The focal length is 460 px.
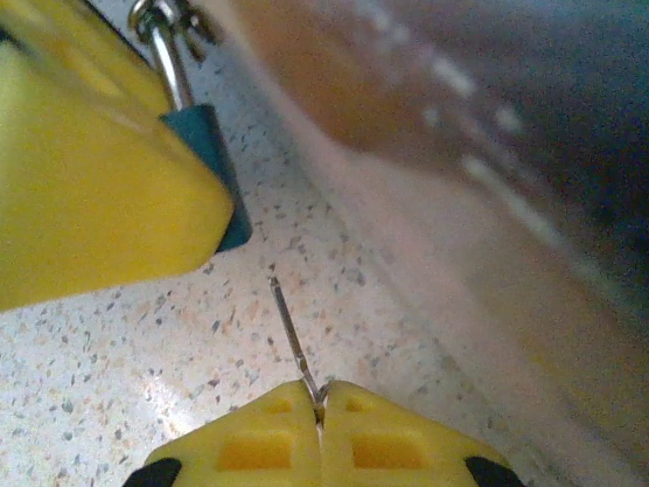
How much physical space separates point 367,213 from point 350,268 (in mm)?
16

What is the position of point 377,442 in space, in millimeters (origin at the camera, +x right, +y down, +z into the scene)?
(8, 31, 73)

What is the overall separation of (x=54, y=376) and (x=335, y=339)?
0.09 meters

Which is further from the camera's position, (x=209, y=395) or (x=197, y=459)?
(x=209, y=395)

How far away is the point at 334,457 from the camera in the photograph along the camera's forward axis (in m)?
0.06

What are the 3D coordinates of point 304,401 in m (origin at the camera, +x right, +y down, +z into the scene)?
(-0.004, 0.028, 0.082)

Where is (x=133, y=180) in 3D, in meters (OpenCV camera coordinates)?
(-0.025, -0.008, 0.059)

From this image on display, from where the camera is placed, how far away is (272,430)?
72 mm

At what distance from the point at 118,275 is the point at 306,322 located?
2.52 inches

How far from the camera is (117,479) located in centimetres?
12.3

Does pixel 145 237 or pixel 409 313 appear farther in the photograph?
pixel 409 313

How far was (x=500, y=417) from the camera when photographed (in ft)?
0.34

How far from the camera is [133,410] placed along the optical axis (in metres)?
0.13

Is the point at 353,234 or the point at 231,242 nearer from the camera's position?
the point at 231,242

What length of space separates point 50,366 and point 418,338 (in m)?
0.11

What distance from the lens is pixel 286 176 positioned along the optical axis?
0.451ft

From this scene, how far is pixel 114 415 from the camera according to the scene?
0.423 feet

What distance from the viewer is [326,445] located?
2.66 inches

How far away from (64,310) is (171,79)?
101mm

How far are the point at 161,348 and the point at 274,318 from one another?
0.118ft

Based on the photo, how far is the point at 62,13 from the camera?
0.257 feet
